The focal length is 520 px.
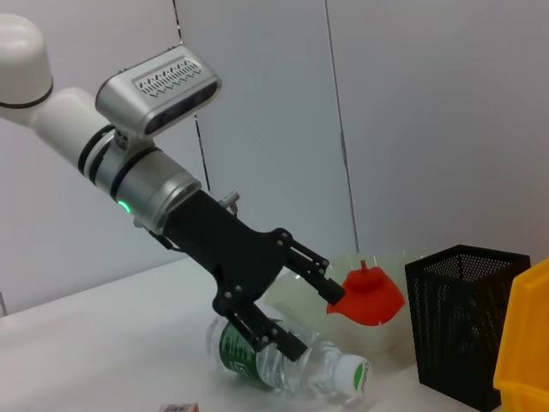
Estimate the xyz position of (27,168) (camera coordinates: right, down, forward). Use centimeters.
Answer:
(-42.0, -6.4, 87.3)

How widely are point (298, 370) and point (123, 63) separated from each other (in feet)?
2.30

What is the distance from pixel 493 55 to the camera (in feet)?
1.75

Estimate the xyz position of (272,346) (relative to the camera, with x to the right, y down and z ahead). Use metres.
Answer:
(-0.007, 0.128, 0.481)

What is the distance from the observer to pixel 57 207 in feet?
2.97

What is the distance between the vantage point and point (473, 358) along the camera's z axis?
1.350ft

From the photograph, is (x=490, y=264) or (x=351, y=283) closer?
(x=490, y=264)

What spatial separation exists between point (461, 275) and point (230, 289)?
22.6cm

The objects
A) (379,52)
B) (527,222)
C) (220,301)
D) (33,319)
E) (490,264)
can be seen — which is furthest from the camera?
(33,319)

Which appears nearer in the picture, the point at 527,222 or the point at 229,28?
the point at 527,222

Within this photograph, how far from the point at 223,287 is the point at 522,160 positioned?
0.34 metres

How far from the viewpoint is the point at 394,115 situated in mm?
650

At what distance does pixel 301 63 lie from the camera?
2.487 feet

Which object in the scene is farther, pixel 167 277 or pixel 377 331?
pixel 167 277

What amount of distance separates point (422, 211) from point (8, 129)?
66.4 centimetres

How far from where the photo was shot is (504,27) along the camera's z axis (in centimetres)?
51.7

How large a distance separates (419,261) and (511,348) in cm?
12.4

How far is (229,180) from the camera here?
1.00m

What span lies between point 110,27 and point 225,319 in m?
0.64

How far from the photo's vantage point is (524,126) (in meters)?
0.53

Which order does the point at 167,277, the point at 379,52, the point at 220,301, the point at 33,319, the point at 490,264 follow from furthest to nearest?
the point at 167,277
the point at 33,319
the point at 379,52
the point at 490,264
the point at 220,301

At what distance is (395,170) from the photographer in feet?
2.19

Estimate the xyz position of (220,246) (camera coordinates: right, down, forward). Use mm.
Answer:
(-46, 31, 402)
